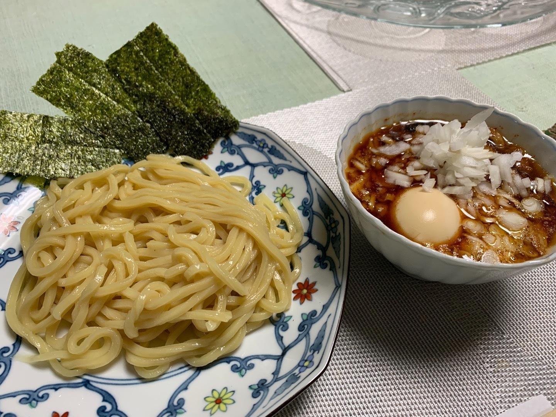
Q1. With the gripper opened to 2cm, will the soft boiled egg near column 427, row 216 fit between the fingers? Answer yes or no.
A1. No.

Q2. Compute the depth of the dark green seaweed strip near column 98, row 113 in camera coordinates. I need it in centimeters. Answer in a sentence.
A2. From where the picture was taken, the dark green seaweed strip near column 98, row 113 is about 34.6cm away.

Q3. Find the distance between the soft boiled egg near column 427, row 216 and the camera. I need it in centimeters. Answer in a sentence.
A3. Measured from the camera, the soft boiled egg near column 427, row 216 is 26.8cm away.

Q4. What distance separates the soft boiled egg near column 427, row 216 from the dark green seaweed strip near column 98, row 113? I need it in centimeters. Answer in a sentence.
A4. Between the soft boiled egg near column 427, row 216 and the dark green seaweed strip near column 98, row 113, the distance is 23.3cm.

